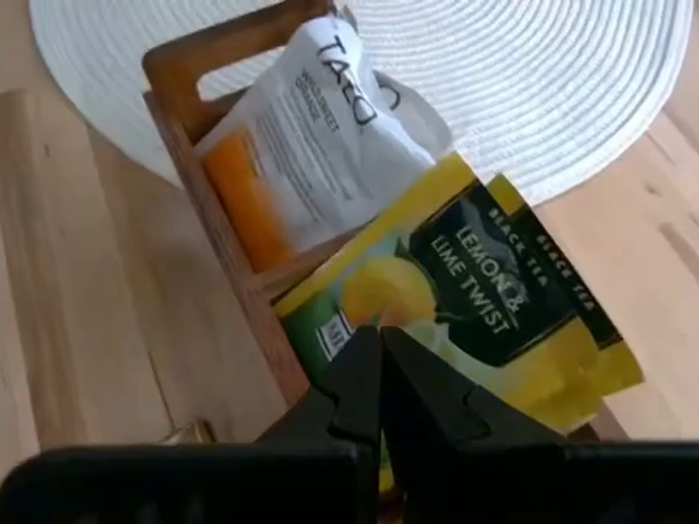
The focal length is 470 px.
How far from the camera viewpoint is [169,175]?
207 millimetres

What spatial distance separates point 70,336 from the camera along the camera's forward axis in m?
0.179

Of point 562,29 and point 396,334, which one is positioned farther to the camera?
point 562,29

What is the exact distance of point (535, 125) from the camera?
228 millimetres

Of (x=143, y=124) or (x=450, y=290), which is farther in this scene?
(x=143, y=124)

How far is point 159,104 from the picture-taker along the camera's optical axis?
0.510ft

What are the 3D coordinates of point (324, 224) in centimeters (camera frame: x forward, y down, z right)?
(15.1, -1.2, -0.8)

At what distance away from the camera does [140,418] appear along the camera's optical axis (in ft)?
0.555

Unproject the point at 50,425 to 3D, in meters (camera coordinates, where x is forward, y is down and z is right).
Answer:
(0.166, 0.059, -0.108)

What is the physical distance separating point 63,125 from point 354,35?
14.8 centimetres

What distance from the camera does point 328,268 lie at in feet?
0.468

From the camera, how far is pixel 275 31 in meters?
0.163

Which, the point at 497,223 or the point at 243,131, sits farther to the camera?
the point at 243,131

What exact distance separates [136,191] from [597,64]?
236 mm

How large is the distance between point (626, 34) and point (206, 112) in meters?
0.229

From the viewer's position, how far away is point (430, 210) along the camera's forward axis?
0.424 ft

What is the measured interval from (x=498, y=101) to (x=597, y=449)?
0.225m

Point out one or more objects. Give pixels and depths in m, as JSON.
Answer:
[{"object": "yellow sachet", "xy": [478, 297], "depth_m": 0.120}, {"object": "box", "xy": [179, 108], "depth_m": 0.159}]
